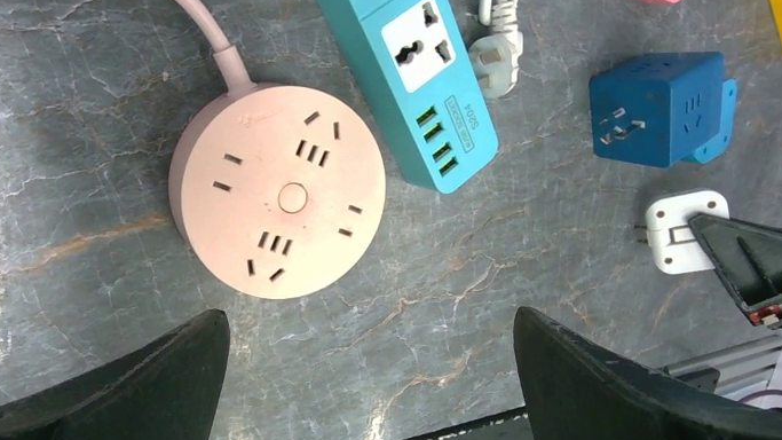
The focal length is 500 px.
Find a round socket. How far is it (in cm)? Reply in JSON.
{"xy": [277, 206], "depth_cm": 22.7}
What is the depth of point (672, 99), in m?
0.30
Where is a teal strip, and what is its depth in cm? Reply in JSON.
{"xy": [409, 69], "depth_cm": 23.8}
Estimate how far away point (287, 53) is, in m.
0.24
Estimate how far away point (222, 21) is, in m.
0.22
